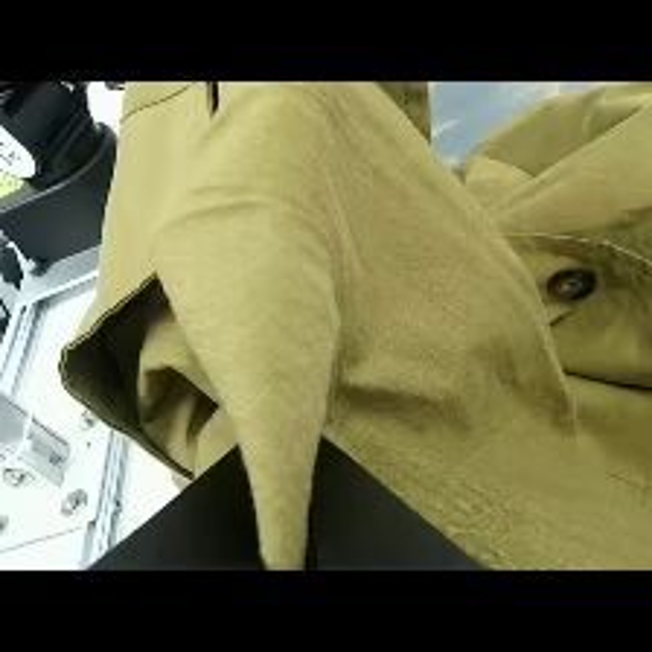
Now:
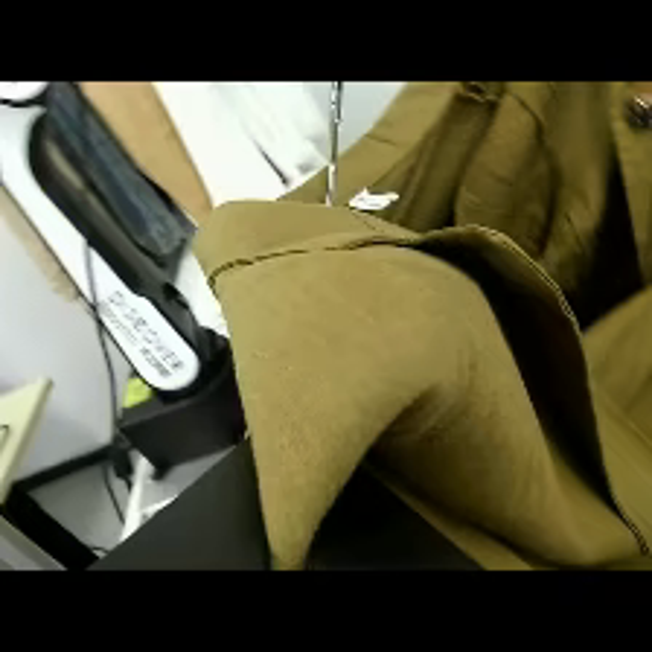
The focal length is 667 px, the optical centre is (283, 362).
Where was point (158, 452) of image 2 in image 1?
[40, 249]
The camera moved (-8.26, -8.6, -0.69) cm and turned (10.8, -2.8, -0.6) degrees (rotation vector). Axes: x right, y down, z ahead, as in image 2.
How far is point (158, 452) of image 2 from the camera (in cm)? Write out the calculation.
Match in image 1: (40, 249)
Lens distortion: small
With the camera's turn undone = (40, 249) rotated by (-10.8, 2.8, 0.6) degrees = (80, 374)
Shift in x = 80 - 158 = -78 px
Pixels from centre = 80 - 283 = -203 px
Depth = (focal length * move right - pixels from centre * move ahead) / shift = (667 * (-8.26) - (-203) * (-0.69)) / (-78) = (-5509.42 - 140.07) / (-78) = -5649.49 / (-78) = 72.4 cm
